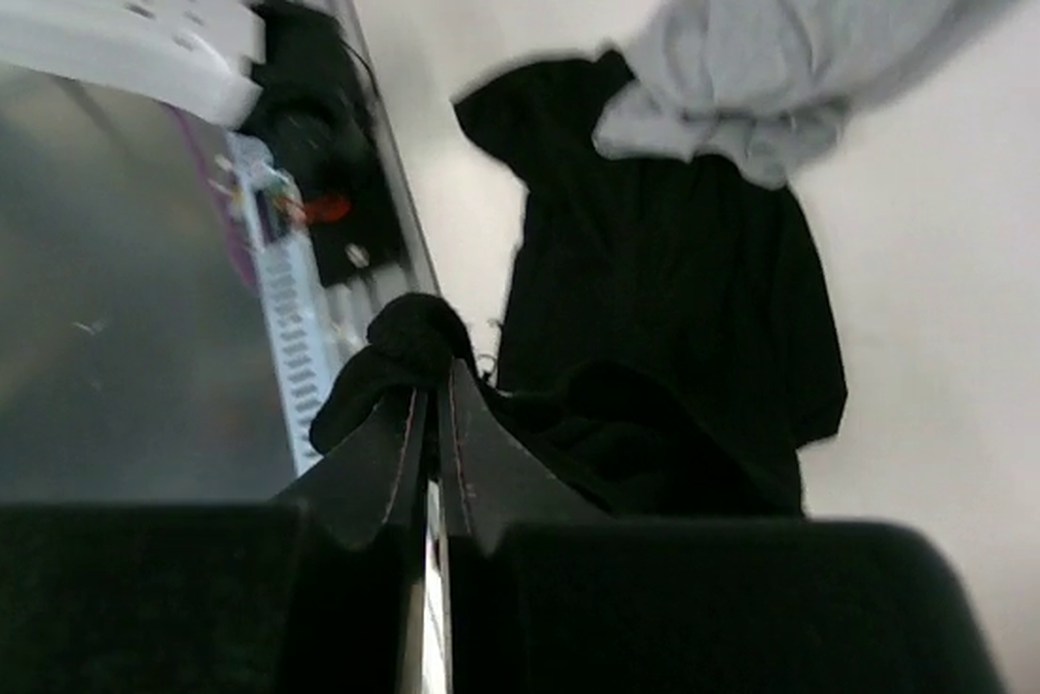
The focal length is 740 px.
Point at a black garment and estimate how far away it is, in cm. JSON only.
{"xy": [673, 272], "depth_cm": 43.1}
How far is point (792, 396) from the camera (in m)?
0.411
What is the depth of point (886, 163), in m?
0.460
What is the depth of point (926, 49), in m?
0.467
